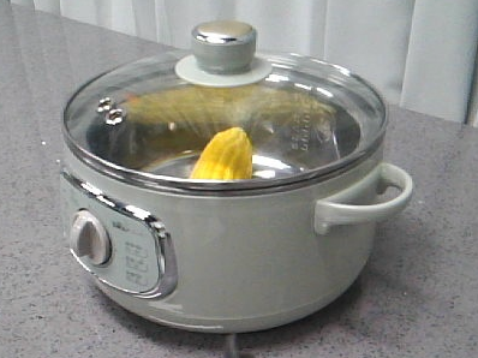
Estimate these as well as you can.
**Question:** Which way do you tap the round knob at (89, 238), right or left in this view, to open the gap between it and the corn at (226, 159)?
**Answer:** left

**Question:** If you listed the objects in the order a Hebrew reader scans a line, which comes last, the round knob or the corn?
**Answer:** the round knob

